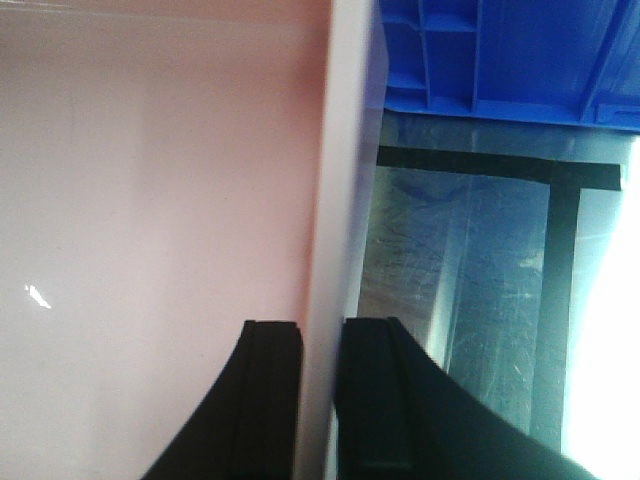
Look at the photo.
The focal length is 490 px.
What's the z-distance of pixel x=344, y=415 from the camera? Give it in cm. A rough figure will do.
8cm
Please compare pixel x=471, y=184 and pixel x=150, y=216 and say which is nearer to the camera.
pixel x=150, y=216
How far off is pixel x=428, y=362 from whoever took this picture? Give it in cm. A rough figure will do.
9cm
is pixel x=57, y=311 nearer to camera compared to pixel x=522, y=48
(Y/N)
Y
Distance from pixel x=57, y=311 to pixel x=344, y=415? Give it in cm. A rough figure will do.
17cm
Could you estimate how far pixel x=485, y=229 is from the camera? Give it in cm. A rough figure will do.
33cm
